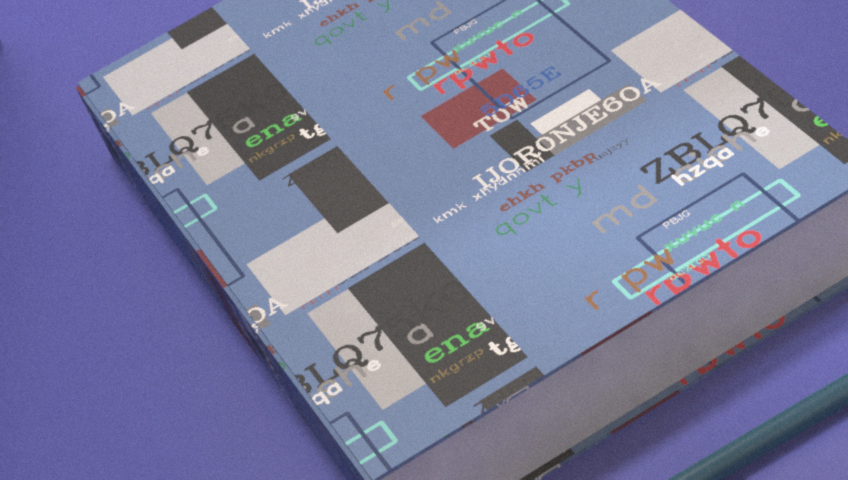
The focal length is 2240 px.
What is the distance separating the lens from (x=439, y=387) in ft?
1.408

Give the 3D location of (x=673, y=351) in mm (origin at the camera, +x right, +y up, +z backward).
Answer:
(49, -22, -438)

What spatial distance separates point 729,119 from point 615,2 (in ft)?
0.179

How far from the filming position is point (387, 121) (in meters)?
0.496

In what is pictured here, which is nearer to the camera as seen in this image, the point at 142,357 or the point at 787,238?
the point at 787,238

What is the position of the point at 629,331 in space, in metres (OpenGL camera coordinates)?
(0.039, -0.018, -0.430)

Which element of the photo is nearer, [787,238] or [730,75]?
[787,238]

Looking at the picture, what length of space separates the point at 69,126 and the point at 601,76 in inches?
6.27

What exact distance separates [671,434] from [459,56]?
0.374ft

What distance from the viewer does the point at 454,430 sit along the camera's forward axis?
0.419 meters

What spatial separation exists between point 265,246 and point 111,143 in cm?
7.8

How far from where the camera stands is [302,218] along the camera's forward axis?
480mm

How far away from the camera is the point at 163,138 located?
518 mm

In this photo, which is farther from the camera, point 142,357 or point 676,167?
point 142,357

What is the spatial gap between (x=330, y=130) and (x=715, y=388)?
0.113m

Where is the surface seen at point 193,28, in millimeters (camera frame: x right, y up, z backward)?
(-56, 52, -548)

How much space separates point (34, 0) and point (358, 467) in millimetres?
254

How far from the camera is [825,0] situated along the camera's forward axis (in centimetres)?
51.9

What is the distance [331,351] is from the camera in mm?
446

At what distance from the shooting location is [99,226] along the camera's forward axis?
21.31 inches

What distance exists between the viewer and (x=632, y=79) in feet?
1.576
